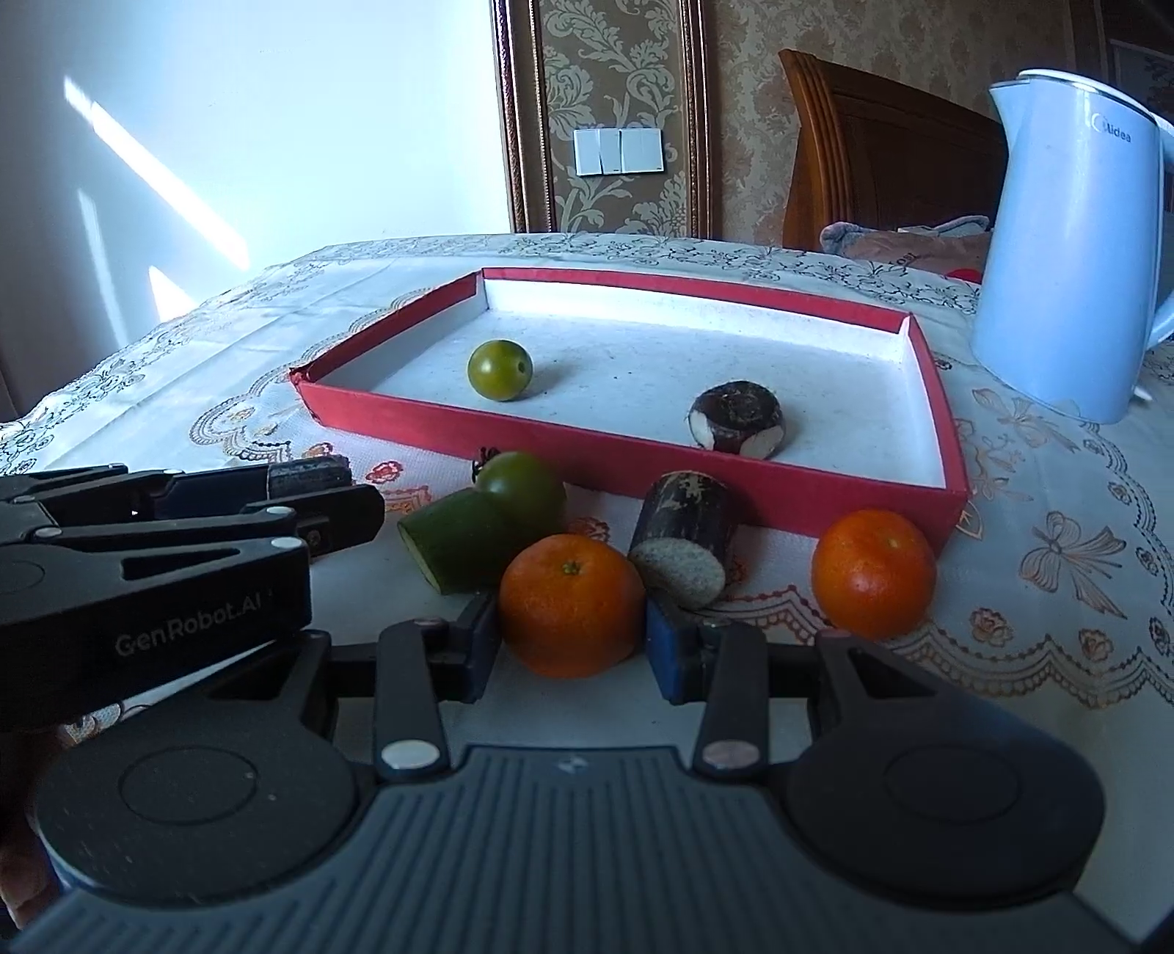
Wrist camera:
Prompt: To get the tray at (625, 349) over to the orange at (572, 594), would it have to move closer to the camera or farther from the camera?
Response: closer

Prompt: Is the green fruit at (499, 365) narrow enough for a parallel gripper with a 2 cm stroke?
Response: no

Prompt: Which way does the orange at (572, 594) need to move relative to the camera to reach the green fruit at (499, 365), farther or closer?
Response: farther

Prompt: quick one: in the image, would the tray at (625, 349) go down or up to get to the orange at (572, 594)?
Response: down

